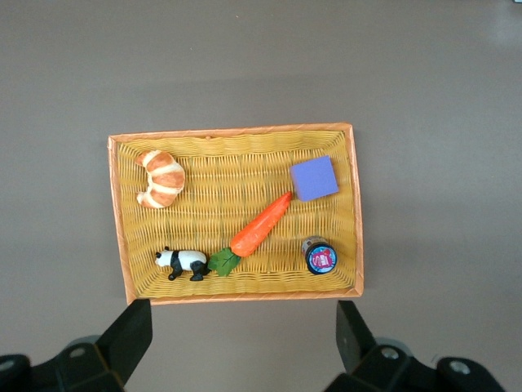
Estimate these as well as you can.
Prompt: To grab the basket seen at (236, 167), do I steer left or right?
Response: I'd say left.

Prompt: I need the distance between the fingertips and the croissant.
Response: Estimated at 39.9 cm.

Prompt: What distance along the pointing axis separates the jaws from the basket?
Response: Looks like 41.3 cm.

